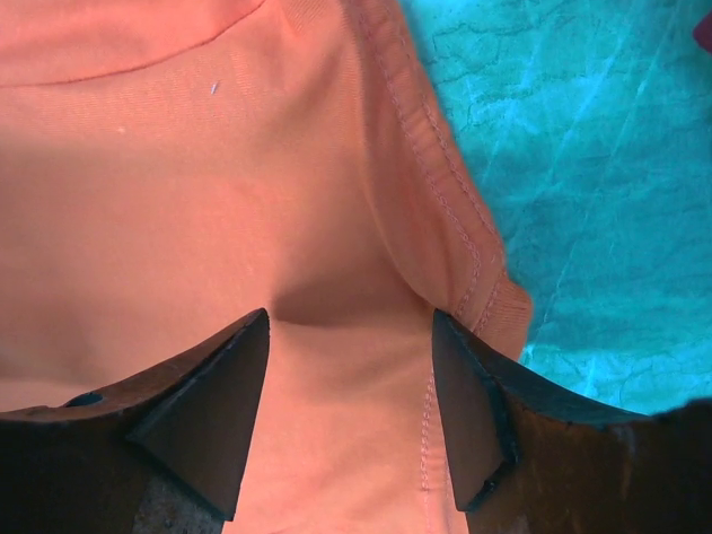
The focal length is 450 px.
the spot at (x=544, y=386)–the spot at (x=476, y=251) distance (cm): 5.6
the spot at (x=257, y=32) depth (cm): 11.7
nearest to cam (the spot at (x=67, y=296)|the spot at (x=476, y=251)): spot at (x=476, y=251)
direct distance the spot at (x=689, y=312)–the spot at (x=202, y=352) (cm): 14.2
